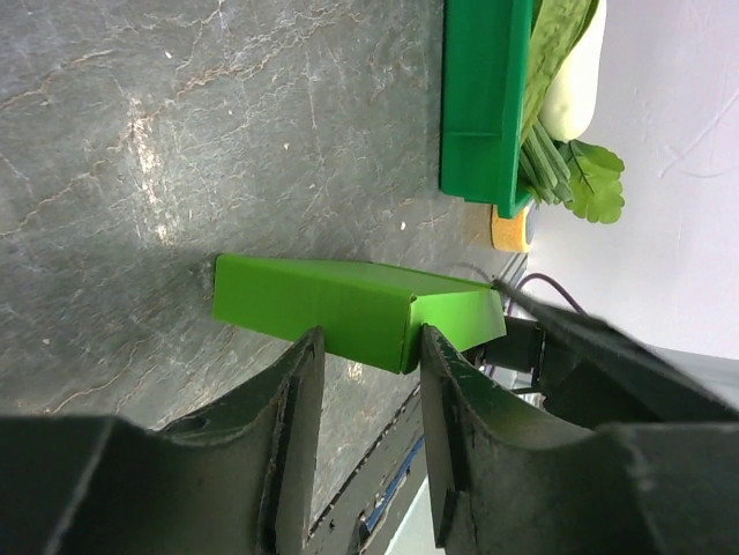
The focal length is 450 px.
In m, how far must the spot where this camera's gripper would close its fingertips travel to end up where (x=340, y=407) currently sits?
0.143

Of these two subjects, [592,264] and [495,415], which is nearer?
[495,415]

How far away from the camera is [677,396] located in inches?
7.21

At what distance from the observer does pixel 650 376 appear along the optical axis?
189 millimetres

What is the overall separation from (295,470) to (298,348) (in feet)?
0.120

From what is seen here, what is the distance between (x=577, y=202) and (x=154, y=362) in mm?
411

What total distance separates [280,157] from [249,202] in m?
0.026

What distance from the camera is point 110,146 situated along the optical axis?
12.9cm

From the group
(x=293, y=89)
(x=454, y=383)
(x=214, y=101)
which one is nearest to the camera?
(x=454, y=383)

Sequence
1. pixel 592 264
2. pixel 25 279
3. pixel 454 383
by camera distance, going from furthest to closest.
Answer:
pixel 592 264
pixel 25 279
pixel 454 383

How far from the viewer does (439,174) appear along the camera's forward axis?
365mm

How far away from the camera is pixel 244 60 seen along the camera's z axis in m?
0.168

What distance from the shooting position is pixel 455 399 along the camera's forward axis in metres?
0.088

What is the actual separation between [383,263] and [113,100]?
194 mm

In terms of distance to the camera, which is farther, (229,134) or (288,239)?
(288,239)

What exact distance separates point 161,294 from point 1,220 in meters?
0.051

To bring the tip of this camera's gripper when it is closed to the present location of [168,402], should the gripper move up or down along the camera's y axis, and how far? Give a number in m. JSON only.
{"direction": "down", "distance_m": 0.025}

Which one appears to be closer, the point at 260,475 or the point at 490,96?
the point at 260,475

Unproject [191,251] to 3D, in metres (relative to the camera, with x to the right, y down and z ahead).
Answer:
(-0.066, -0.010, 0.160)

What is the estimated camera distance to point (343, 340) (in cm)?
15.0

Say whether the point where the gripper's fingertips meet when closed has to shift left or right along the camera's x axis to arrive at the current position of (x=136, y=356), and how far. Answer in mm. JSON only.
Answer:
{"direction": "left", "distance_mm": 76}

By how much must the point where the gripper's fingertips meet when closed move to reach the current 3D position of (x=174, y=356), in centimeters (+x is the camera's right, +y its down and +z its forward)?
(-7.0, 0.8, 1.1)

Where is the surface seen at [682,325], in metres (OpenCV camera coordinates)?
(0.485, 0.074, 0.710)

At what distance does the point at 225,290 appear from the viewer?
0.556 feet

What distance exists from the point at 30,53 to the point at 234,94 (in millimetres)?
67

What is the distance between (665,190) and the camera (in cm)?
66.4

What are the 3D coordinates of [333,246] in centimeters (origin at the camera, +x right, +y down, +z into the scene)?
(-2.3, -1.7, 24.2)
